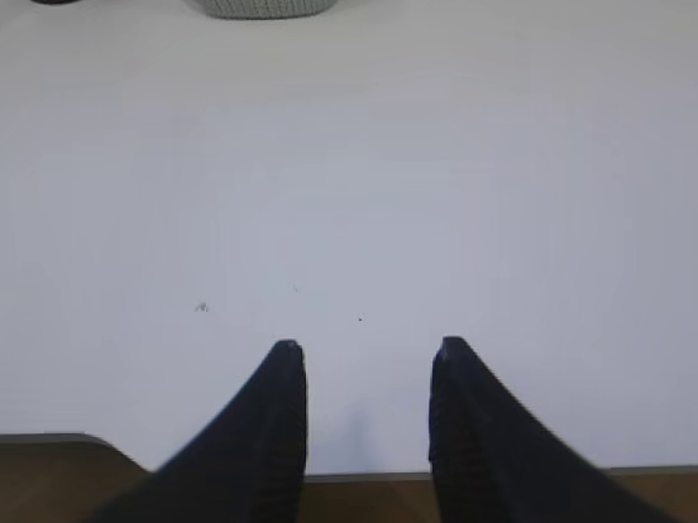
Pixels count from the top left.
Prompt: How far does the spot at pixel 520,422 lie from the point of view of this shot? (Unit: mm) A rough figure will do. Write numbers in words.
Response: eighty-seven millimetres

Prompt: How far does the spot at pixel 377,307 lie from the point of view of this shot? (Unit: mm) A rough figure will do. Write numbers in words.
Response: three hundred sixty-eight millimetres

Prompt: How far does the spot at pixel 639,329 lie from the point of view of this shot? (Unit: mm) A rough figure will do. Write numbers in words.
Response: three hundred fifty millimetres

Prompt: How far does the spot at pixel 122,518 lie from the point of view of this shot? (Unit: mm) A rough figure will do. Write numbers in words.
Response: sixty-eight millimetres

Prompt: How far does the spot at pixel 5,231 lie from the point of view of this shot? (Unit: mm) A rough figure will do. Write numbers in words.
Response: four hundred sixteen millimetres

